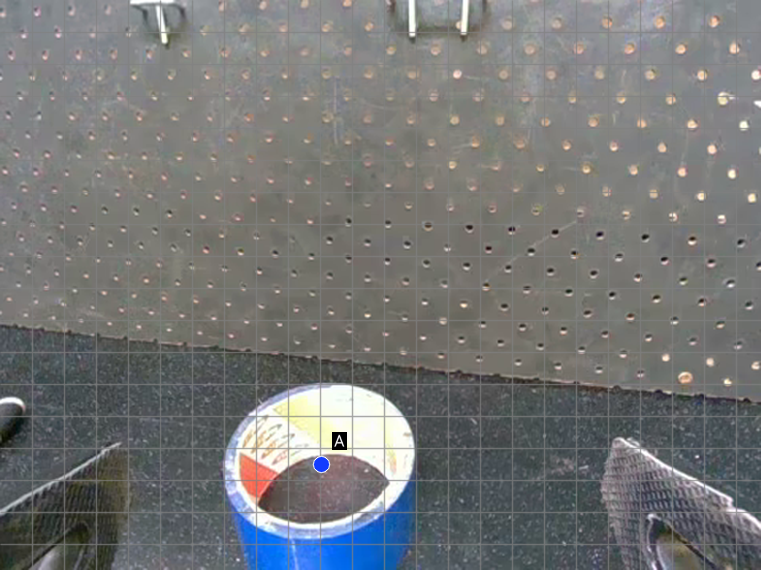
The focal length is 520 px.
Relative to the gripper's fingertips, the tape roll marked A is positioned 0.03 m left, 0.16 m down and 0.14 m forward.
